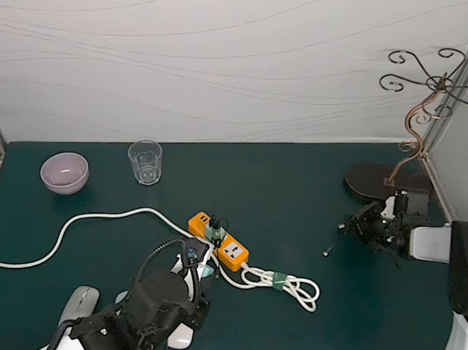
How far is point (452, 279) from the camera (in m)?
0.597
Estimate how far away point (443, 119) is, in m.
1.171
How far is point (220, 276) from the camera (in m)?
0.980
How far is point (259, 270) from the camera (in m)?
0.988
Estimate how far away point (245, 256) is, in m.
0.988
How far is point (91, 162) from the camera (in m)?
1.120
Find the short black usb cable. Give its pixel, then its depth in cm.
(327, 253), 101.8 cm
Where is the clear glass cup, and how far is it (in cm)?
(145, 156), 115.9 cm
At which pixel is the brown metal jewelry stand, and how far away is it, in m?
(395, 185), 1.139 m
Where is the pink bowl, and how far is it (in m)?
(64, 173), 1.130 m
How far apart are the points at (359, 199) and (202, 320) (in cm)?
61.8
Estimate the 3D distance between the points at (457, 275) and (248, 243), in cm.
47.6
